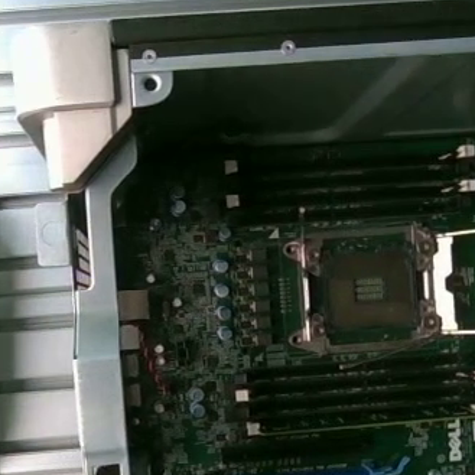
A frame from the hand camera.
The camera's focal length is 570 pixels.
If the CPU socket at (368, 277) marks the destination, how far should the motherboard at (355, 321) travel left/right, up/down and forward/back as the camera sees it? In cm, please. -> right: 0.8 cm, then up: 2.7 cm, then forward: 0.0 cm
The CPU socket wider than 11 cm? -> no
